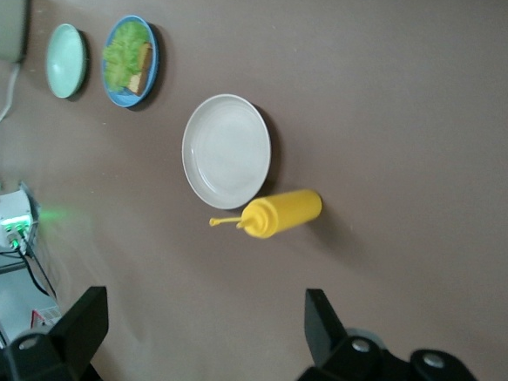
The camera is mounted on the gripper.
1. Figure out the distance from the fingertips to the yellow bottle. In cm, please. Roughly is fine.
about 24 cm
